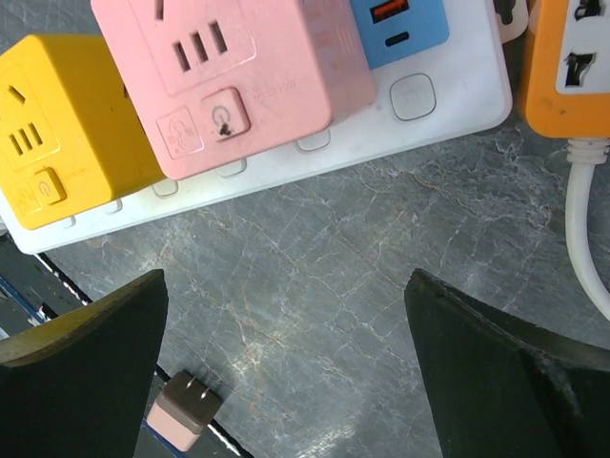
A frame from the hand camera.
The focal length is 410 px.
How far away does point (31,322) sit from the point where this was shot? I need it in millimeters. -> 345
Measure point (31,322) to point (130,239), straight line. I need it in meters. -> 0.157
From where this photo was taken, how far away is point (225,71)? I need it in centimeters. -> 10.9
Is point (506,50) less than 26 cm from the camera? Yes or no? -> yes
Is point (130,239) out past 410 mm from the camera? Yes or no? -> no
